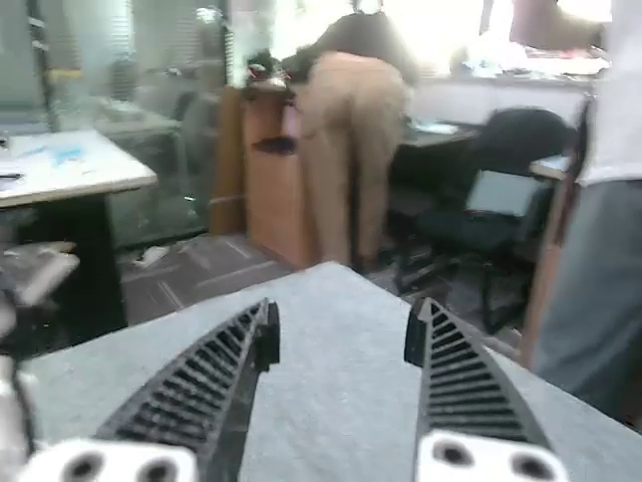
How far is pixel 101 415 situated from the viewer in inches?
19.50

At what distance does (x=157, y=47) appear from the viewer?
1.97 metres

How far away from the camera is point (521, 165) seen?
163.1 cm

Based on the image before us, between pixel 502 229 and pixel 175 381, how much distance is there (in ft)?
5.36

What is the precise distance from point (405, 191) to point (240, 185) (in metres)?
0.85

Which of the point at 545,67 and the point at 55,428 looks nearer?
the point at 55,428

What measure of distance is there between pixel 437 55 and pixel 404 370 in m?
1.92

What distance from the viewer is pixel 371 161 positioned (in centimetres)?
167.2

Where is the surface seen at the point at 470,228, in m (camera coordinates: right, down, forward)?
(0.543, -0.026, 1.607)

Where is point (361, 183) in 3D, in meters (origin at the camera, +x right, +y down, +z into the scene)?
(0.173, -0.201, 1.743)

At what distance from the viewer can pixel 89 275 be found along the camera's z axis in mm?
1243

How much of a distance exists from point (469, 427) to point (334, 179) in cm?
164.0

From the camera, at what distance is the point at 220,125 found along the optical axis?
2.22m

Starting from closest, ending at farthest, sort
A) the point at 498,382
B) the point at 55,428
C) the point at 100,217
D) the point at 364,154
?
the point at 498,382 < the point at 55,428 < the point at 100,217 < the point at 364,154

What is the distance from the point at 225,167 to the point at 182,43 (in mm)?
583

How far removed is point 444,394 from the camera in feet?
0.30

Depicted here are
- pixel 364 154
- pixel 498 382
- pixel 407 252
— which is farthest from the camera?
pixel 407 252

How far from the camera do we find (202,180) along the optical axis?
2275 millimetres

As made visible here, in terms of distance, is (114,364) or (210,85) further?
(210,85)

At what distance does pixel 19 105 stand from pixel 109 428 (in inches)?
81.99

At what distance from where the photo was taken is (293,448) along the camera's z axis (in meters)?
0.45

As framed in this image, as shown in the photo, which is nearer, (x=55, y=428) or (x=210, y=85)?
(x=55, y=428)

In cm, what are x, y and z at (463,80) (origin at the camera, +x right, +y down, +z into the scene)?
(65.7, -69.0, 204.3)
